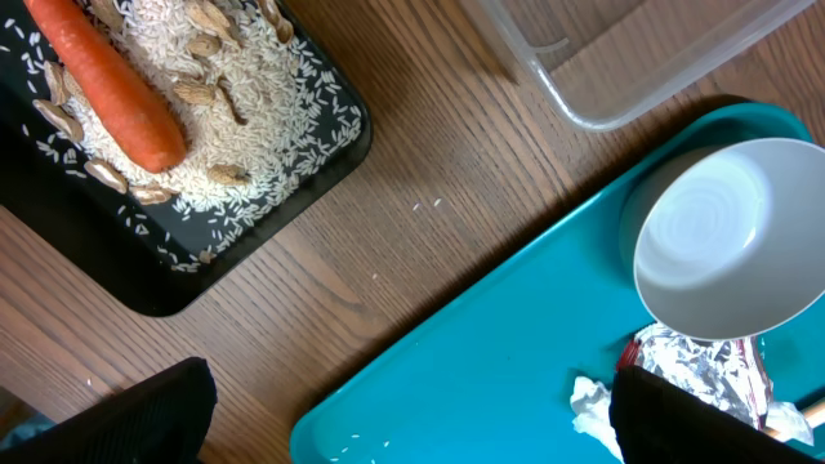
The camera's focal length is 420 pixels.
The small white cup and the carrot differ in distance from the gripper's fingertips, and the closer object is the carrot.
Pushing the teal tray seen at column 459, row 398 to the carrot moves it, in depth from the camera, closer
Sliding the small white cup over to the teal tray seen at column 459, row 398 would move it in the image in this vertical direction: down.
Direction to move the gripper sideways, toward the teal tray seen at column 459, row 398: right.
